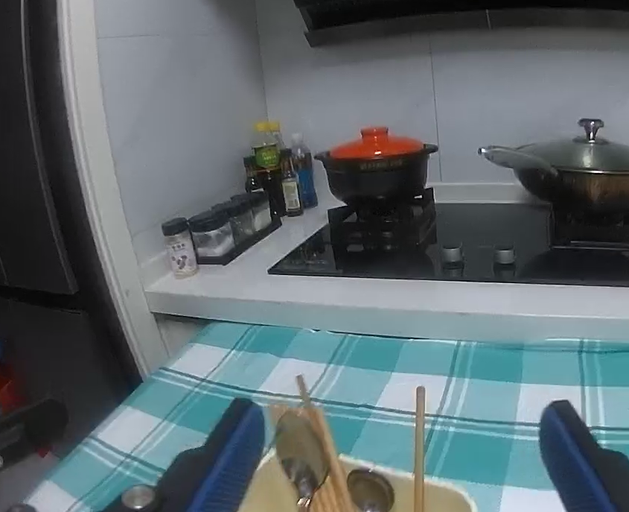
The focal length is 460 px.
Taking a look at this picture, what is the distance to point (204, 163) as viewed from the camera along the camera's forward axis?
1.04m

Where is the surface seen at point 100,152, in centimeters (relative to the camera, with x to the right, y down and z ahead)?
(-40.0, -19.0, 76.7)

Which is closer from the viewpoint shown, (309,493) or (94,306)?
(309,493)

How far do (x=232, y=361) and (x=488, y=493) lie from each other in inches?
17.07

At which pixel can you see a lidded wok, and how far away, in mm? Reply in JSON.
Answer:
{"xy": [586, 174], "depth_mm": 611}

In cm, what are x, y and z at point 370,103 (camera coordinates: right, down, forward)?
(13.5, -39.5, 114.0)

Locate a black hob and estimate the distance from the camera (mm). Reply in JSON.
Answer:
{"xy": [482, 249], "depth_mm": 779}

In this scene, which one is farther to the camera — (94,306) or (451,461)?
(94,306)

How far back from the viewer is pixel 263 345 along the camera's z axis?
28.08 inches

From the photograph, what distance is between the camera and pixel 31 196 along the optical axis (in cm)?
88.6

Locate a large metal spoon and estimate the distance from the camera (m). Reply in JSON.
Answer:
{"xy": [300, 454], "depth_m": 0.300}

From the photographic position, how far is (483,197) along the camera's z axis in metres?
1.07

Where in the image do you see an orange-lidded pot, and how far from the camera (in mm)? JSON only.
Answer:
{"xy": [376, 171], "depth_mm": 842}

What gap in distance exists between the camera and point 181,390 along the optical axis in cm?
63.6

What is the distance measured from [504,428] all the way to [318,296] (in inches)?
14.42

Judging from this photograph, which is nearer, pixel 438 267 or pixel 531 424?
pixel 531 424

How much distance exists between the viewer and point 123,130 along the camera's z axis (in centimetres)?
81.6

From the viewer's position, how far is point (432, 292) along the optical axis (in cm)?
67.2

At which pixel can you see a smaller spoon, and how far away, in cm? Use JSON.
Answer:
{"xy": [371, 491], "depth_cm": 28.7}

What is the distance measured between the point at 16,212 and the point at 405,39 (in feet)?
3.43

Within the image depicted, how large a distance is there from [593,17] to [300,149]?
0.81 metres

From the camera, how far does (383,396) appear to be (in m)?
0.55
